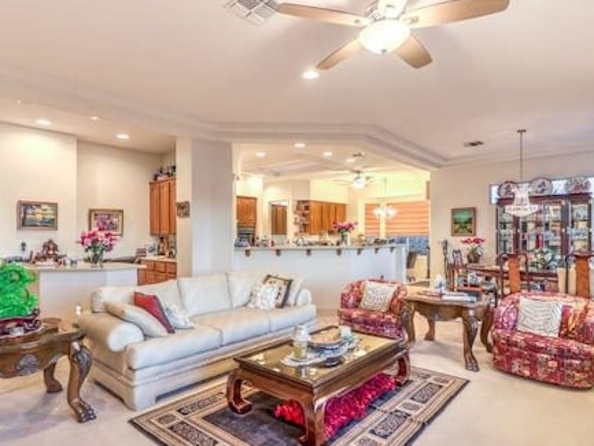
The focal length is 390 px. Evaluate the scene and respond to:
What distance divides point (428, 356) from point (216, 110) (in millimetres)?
3885

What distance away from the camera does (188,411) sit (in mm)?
2915

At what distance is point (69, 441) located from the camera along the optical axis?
2.52m

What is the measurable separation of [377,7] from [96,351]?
3.37 meters

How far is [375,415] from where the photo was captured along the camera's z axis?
2.90 metres

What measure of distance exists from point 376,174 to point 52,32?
27.1 feet

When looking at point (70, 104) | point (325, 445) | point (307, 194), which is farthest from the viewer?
point (307, 194)

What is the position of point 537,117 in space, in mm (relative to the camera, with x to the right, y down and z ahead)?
(3267, -1433, 5489)

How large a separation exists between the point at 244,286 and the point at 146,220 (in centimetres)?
359

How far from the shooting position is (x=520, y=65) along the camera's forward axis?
377cm

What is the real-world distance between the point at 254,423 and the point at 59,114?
448 centimetres

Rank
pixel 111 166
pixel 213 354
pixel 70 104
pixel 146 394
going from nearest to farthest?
pixel 146 394, pixel 213 354, pixel 70 104, pixel 111 166

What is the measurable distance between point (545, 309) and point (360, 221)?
866 cm

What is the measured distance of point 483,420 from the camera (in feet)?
9.36

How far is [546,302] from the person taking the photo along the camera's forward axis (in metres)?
3.79

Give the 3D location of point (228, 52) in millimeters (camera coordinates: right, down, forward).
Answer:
(-596, -1470, 3442)

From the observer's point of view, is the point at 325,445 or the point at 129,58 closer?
the point at 325,445

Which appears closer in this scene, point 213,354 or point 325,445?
point 325,445

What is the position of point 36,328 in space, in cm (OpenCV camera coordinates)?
(-185, 75, 274)

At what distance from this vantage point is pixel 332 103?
15.9 feet

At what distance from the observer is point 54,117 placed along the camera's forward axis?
5.12 meters

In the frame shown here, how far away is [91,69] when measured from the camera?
3.79 m

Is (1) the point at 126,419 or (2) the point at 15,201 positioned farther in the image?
(2) the point at 15,201
